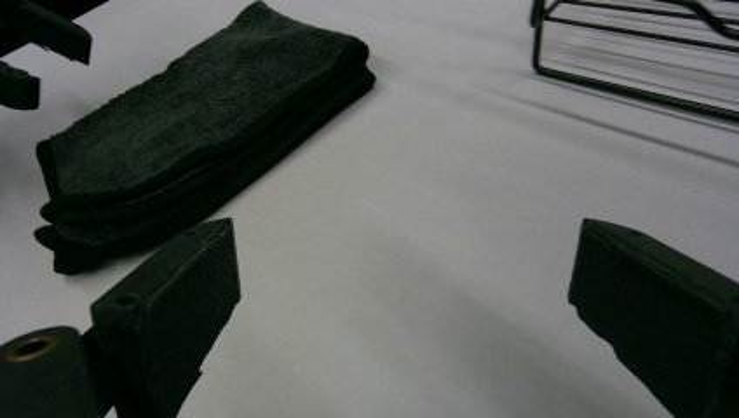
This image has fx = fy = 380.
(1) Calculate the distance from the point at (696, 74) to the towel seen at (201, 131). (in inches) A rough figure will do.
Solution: About 11 inches, straight-line.
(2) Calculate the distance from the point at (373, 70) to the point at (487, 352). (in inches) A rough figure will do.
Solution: About 8 inches, straight-line.
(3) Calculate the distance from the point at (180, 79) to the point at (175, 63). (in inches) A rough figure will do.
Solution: About 1 inch, straight-line.
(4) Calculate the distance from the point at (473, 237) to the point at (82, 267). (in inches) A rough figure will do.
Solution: About 8 inches, straight-line.
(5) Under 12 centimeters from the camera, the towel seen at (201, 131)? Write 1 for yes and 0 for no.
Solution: 0
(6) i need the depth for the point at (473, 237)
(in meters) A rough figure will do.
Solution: Approximately 0.17 meters.
